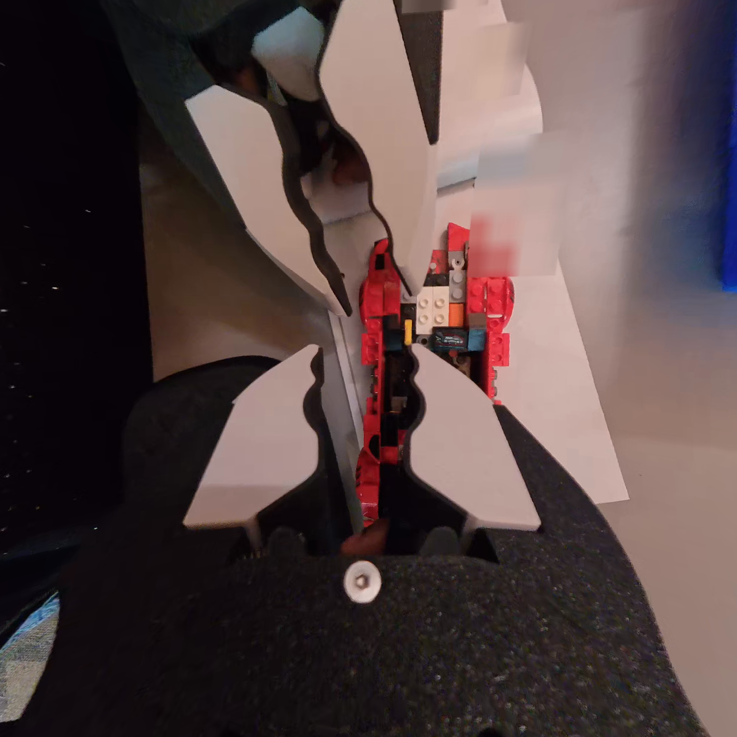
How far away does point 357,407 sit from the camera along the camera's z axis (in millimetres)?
177

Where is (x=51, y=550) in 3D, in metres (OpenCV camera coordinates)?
(-0.178, 0.102, 0.174)

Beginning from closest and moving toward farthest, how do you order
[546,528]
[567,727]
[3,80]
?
[567,727] < [546,528] < [3,80]

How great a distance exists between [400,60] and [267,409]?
109mm

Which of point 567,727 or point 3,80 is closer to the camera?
point 567,727

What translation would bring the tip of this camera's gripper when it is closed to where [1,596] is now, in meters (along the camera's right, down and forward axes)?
(-0.223, 0.149, 0.046)

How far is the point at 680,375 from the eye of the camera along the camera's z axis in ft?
0.50

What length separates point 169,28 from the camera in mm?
89

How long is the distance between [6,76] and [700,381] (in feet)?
1.17

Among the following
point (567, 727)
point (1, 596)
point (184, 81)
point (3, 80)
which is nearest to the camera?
point (567, 727)

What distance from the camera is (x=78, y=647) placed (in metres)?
0.05

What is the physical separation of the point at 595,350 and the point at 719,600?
0.13m

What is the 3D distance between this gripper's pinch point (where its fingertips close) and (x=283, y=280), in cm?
7.9

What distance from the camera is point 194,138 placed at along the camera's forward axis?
4.20 inches

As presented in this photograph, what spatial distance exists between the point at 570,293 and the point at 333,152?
14.8 cm

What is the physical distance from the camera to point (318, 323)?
183mm

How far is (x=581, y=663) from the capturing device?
0.04 meters

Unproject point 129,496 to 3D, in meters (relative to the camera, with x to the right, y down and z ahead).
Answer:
(-0.136, 0.073, 0.175)

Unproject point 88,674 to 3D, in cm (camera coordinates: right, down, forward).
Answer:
(-3.9, 4.3, 4.3)

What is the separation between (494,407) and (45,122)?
0.825 ft

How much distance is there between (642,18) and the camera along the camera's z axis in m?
0.16

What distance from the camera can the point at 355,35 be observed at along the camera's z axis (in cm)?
8.8

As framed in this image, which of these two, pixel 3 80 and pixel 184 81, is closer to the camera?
pixel 184 81

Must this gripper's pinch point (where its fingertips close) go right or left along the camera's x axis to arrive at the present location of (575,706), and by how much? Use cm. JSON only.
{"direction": "right", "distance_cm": 2.7}

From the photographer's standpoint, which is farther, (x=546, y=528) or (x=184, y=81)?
(x=184, y=81)

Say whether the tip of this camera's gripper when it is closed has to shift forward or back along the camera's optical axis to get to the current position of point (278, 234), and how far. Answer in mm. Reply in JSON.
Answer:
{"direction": "back", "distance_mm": 22}

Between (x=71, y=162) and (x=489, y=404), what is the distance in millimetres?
245
